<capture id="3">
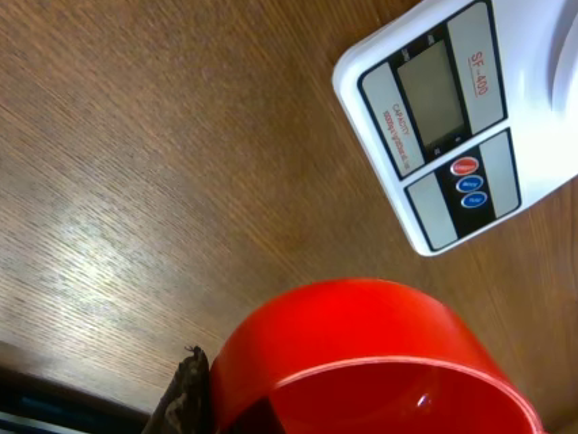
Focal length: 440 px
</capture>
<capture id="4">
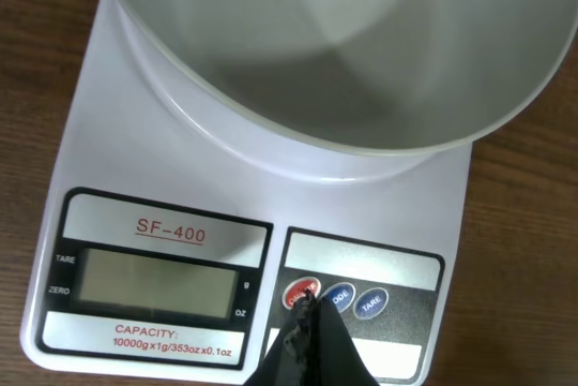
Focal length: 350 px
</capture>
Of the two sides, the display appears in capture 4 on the left.
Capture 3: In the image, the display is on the right.
